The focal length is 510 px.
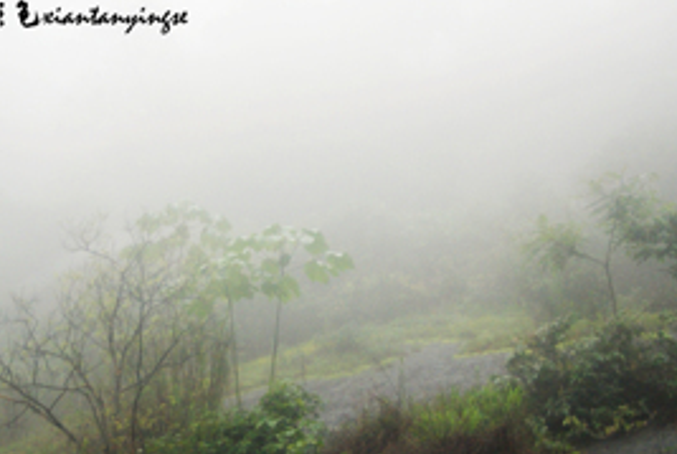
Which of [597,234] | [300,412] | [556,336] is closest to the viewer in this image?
[300,412]

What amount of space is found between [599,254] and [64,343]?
7.57m

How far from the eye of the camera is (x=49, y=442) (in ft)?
15.6

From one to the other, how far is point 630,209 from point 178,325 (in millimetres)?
3891

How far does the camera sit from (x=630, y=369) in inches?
162

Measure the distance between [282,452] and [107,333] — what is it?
1492mm

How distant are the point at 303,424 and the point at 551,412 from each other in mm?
1892

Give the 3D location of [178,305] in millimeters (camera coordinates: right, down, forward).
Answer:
(-1275, 608, 3988)

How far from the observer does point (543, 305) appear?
756 cm

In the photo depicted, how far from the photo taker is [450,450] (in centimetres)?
365

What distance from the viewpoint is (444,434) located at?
374 centimetres

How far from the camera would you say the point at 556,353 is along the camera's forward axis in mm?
4229

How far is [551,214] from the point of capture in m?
10.2

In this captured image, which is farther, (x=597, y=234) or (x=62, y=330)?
(x=597, y=234)

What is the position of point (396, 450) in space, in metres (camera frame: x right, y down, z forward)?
(0.38, 1.55, 3.69)

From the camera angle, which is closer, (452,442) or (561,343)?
(452,442)

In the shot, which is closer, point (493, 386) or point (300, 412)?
point (300, 412)

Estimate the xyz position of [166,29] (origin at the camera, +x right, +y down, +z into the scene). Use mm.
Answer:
(-1079, -1223, 3015)

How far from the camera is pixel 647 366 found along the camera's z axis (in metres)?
4.09

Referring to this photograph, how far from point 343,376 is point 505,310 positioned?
3.30 m

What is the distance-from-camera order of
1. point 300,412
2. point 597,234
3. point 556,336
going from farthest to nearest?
point 597,234
point 556,336
point 300,412

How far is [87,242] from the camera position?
3.44 m

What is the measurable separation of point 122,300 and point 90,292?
25cm
